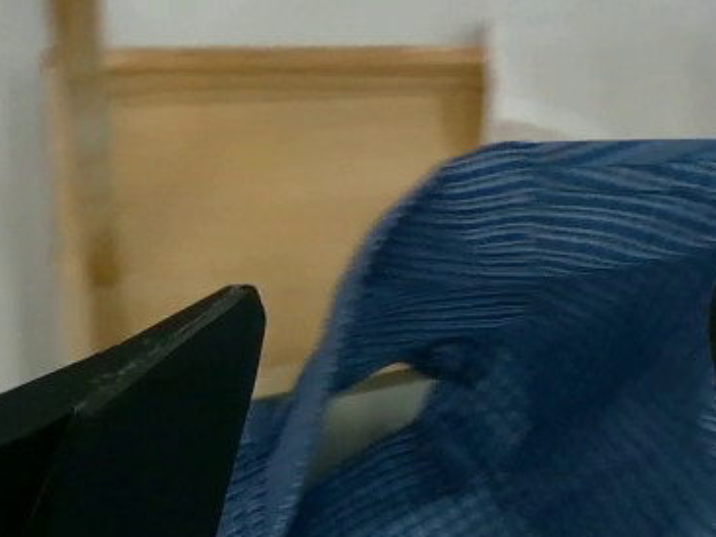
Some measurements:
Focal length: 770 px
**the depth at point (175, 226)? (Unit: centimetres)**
51.9

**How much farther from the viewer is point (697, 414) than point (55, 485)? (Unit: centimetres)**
16.9

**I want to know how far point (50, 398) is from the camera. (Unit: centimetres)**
9.9

